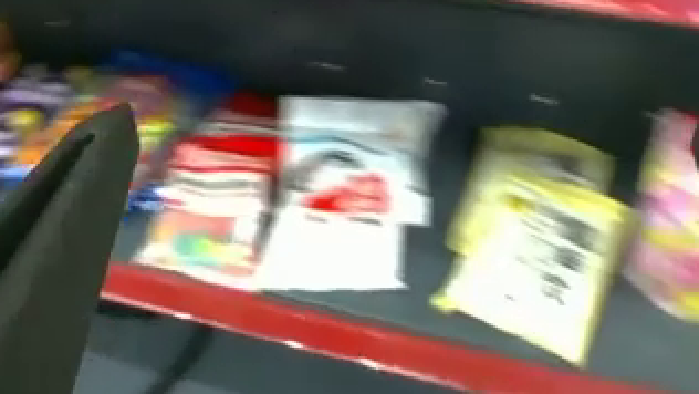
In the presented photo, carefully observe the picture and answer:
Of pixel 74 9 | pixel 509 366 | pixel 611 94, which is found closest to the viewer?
pixel 509 366

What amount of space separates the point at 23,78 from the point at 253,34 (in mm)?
319

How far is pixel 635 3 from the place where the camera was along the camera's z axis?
360mm

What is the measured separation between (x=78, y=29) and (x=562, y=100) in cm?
62.2

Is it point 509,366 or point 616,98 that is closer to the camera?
point 509,366

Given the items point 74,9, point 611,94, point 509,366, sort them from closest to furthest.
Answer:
point 509,366, point 611,94, point 74,9

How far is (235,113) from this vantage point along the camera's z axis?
0.877 meters

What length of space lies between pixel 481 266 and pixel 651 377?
0.573 ft

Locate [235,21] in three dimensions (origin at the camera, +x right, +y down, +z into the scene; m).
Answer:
(-0.133, -0.209, 0.860)

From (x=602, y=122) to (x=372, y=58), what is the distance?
10.63 inches

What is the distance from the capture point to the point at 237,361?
1.116m

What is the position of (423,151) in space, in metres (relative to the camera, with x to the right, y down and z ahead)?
(0.085, -0.050, 0.806)

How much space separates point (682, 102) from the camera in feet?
2.511

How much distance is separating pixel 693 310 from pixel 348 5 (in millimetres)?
465

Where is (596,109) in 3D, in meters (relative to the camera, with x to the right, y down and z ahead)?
(0.276, -0.097, 0.803)

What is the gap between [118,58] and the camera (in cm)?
91.9

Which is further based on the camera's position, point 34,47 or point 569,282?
point 34,47

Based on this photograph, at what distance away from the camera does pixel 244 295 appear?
28.07 inches

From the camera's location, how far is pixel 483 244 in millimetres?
713

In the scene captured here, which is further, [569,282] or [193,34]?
[193,34]

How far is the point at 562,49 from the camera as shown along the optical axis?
0.760 meters

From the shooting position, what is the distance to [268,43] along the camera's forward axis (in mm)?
871

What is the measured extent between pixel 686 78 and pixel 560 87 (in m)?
0.127
